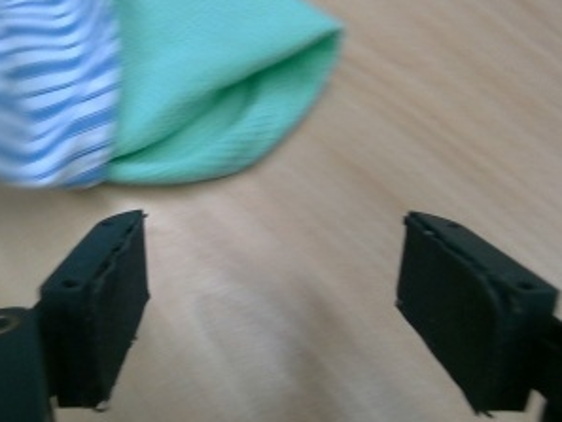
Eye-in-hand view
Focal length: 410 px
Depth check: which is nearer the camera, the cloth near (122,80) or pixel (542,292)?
pixel (542,292)
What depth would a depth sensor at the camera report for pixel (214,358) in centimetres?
~12.2 cm
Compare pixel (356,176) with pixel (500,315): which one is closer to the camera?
pixel (500,315)
